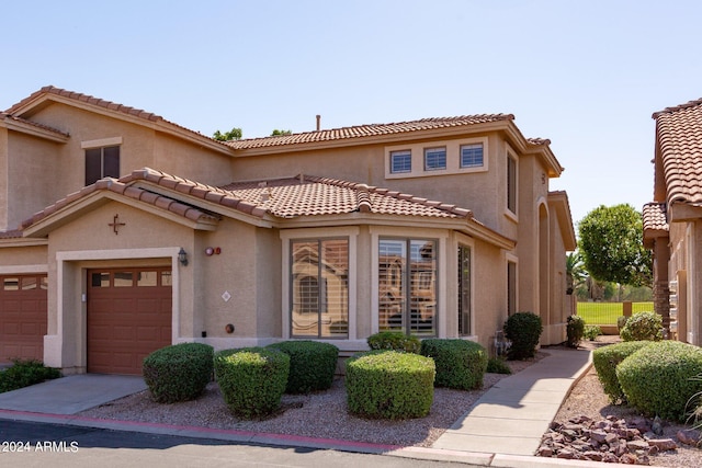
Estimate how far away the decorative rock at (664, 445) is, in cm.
871.1
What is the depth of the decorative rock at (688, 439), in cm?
892.2
